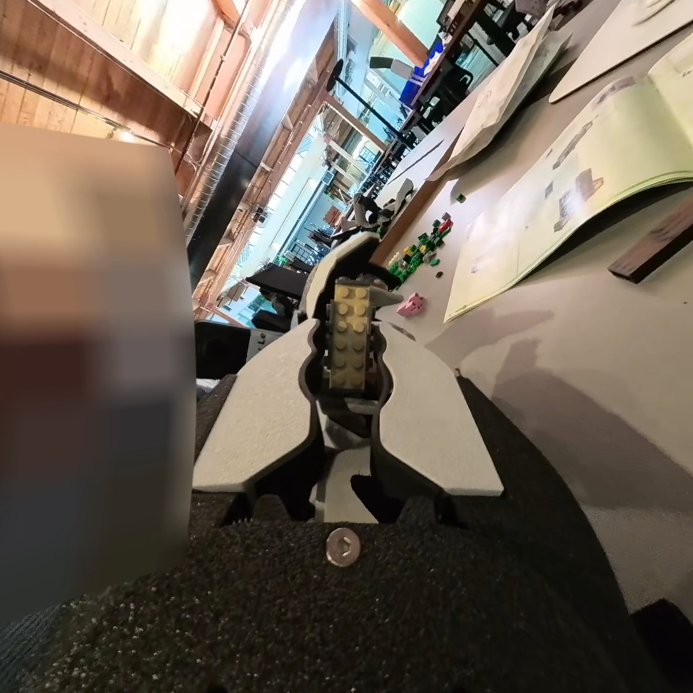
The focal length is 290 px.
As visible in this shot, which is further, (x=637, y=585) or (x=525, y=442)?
(x=637, y=585)

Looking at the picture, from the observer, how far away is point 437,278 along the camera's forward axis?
1.278ft

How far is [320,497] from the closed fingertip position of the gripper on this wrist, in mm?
265

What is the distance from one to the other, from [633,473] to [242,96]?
5436 mm

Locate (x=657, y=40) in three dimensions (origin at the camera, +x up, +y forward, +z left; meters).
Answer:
(0.267, 0.253, -0.271)

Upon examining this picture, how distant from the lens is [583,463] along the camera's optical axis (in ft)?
0.437

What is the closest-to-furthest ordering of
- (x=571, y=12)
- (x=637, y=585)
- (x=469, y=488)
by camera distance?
(x=469, y=488)
(x=637, y=585)
(x=571, y=12)

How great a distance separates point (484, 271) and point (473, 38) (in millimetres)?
4538

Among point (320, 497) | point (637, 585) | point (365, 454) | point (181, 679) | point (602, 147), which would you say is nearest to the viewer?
point (181, 679)

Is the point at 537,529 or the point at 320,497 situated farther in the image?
the point at 320,497

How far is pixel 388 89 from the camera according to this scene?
4.734 m

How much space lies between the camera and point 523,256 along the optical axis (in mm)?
247

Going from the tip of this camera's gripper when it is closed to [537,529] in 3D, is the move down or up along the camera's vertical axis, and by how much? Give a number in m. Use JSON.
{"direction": "down", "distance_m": 0.045}

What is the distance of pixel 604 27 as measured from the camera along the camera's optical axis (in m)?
0.357

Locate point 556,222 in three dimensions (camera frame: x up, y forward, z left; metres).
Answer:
(0.095, 0.222, -0.161)

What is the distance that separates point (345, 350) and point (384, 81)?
6.234 m

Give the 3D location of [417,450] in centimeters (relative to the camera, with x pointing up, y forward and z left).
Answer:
(-2.5, 7.1, -1.7)

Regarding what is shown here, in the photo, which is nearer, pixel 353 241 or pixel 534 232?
pixel 353 241

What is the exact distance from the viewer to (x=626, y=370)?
139 mm

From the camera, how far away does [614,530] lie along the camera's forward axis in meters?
0.112

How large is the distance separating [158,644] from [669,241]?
0.235 m

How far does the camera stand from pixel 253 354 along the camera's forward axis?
0.238 meters

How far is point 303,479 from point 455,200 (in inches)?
21.71

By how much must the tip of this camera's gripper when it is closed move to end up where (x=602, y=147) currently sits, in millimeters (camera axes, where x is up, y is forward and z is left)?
(137, 71, -189)

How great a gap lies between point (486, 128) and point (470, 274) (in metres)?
0.282

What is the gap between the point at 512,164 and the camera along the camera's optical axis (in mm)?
380

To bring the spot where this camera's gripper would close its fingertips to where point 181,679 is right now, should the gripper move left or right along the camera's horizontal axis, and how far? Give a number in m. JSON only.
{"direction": "left", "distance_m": 0.021}
